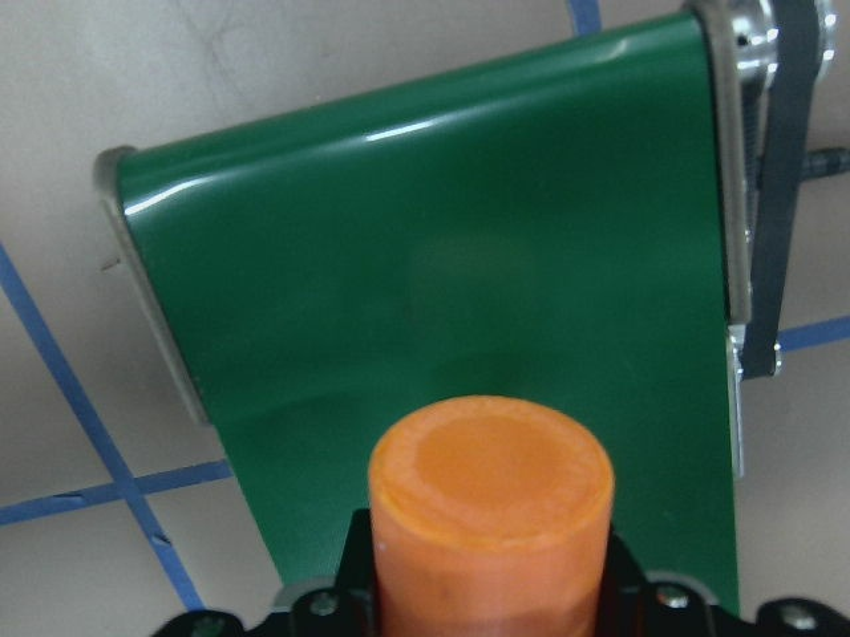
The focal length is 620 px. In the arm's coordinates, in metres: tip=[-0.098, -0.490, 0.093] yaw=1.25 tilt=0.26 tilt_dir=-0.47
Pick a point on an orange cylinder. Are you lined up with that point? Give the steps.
Orange cylinder: at (492, 487)
Spot straight below the gripper: (473, 476)
Offset right in the picture ≈ 0.002 m
Offset up in the picture ≈ 0.034 m
Picture right, in the arm's axes = (cos(yaw), sin(yaw)) = (cos(1.25), sin(1.25)) = (0.315, 0.949)
Picture up, in the arm's axes = (-sin(yaw), cos(yaw)) = (-0.949, 0.315)
Move = offset right * picture right + offset up * picture up = 0.002 * (0.315, 0.949) + 0.034 * (-0.949, 0.315) = (-0.032, 0.013) m
Goal = tip + move = (-0.098, -0.490) + (-0.032, 0.013) = (-0.130, -0.477) m
Length of the move = sqrt((-0.032)^2 + 0.013^2) = 0.035 m
Lined up (within 0.02 m)? 0.035 >= 0.02, so no
